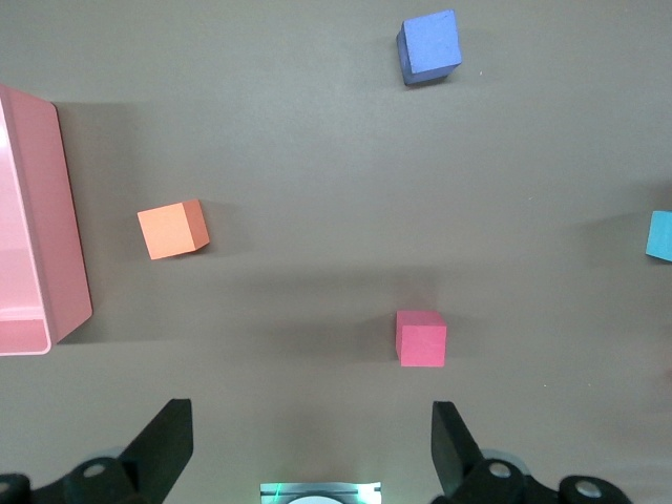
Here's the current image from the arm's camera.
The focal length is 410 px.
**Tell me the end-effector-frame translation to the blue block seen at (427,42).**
Right: 11.1 cm, up: 27.9 cm, forward: 32.3 cm.

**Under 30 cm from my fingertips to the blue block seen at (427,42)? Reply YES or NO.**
NO.

